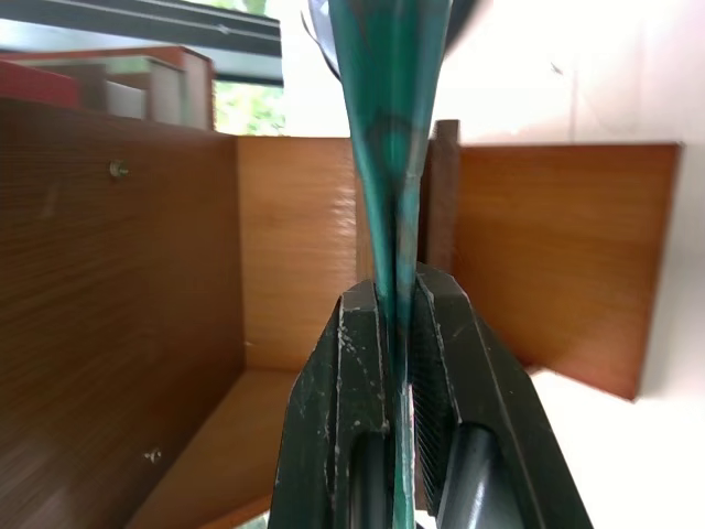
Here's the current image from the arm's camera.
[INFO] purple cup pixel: not in the image
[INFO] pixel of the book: x=388, y=131
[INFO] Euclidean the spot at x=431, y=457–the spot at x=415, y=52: 6 cm
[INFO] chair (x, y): no chair in view
